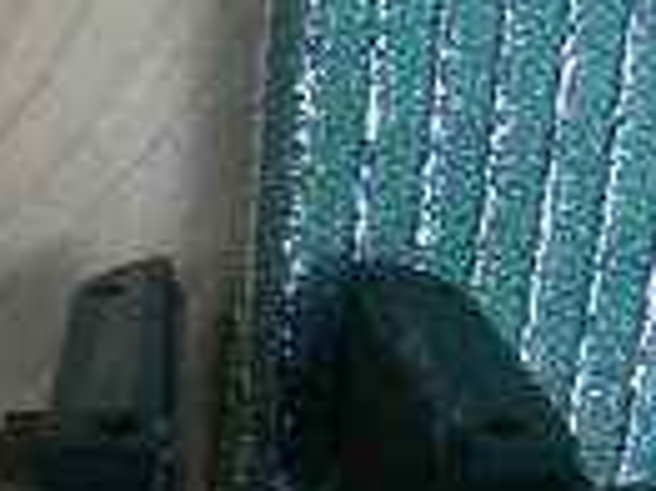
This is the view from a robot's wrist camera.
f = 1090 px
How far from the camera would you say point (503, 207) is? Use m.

0.105 meters

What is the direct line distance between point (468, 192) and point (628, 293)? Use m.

0.019 meters

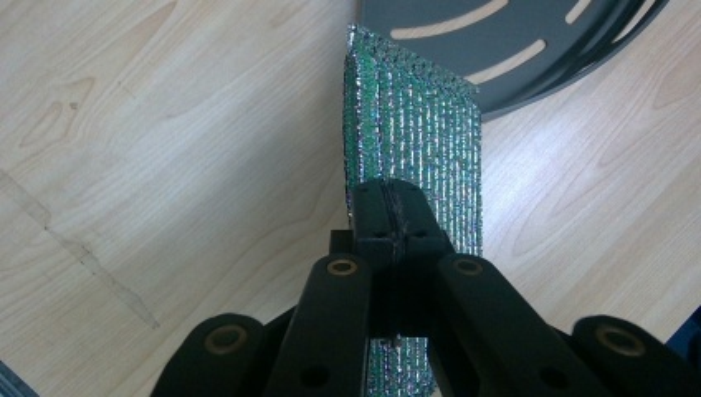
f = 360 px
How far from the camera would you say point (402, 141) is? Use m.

0.140 meters

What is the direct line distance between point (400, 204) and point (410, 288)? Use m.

0.024 meters

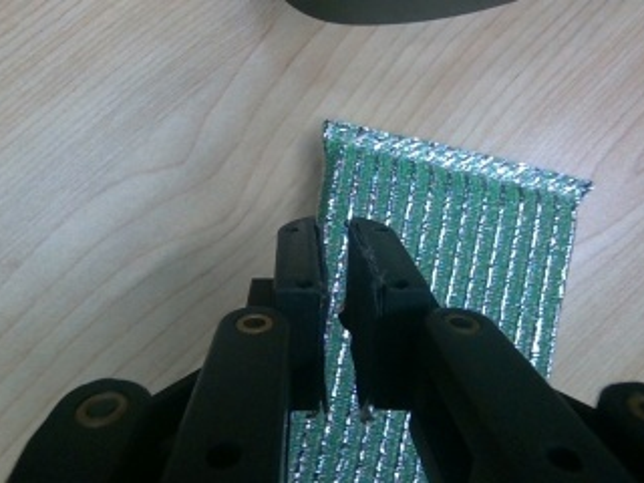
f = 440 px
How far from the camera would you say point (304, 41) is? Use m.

0.157 meters

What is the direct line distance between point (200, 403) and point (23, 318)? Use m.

0.119 meters

